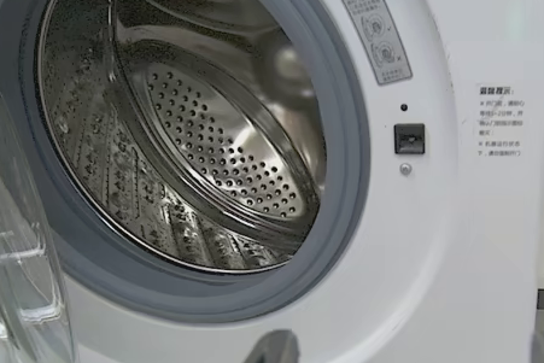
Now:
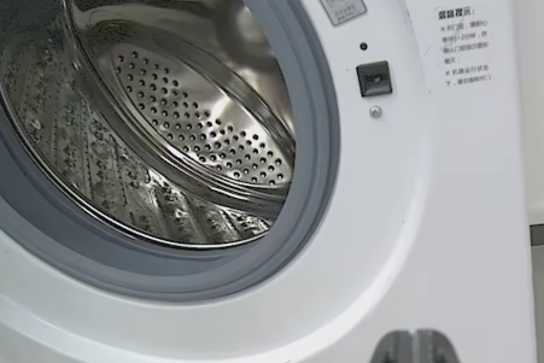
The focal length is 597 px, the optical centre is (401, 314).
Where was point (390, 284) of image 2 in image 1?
[397, 330]
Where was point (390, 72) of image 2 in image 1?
[425, 135]
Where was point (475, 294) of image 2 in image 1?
[476, 354]
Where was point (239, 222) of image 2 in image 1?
[245, 249]
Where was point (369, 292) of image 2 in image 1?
[373, 337]
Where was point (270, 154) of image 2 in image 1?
[286, 188]
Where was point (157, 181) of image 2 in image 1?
[171, 198]
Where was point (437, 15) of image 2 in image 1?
[478, 90]
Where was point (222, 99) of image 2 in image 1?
[247, 129]
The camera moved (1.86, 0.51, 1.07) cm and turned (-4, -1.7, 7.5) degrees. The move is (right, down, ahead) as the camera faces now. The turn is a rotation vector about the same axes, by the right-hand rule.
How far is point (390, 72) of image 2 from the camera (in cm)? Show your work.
Same point in image 1: (425, 135)
Lens distortion: small
Without the rotation = (425, 135) rotated by (4, 1.7, -7.5) degrees = (417, 86)
Parallax in x = 417 - 390 = 27 px
Pixels from centre = 417 - 401 = 16 px
Depth = (focal length * move right - pixels from centre * move ahead) / parallax = (597 * 1.86 - 16 * 1.07) / 27 = (1110.42 - 17.12) / 27 = 1093.3 / 27 = 40.5 cm
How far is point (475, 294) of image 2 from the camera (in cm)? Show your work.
Same point in image 1: (476, 354)
Lens distortion: small
Without the rotation = (476, 354) rotated by (4, 1.7, -7.5) degrees = (496, 301)
Parallax in x = 496 - 475 = 21 px
Pixels from centre = 496 - 401 = 95 px
Depth = (focal length * move right - pixels from centre * move ahead) / parallax = (597 * 1.86 - 95 * 1.07) / 21 = (1110.42 - 101.65) / 21 = 1008.77 / 21 = 48.0 cm
